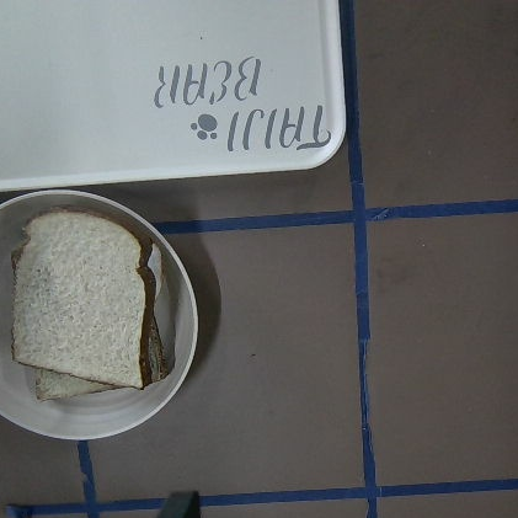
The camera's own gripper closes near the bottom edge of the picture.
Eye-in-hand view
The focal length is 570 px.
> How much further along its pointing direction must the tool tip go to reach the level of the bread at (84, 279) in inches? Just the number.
10.5
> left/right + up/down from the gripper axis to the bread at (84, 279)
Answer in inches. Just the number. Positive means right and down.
[-7.6, -1.8]
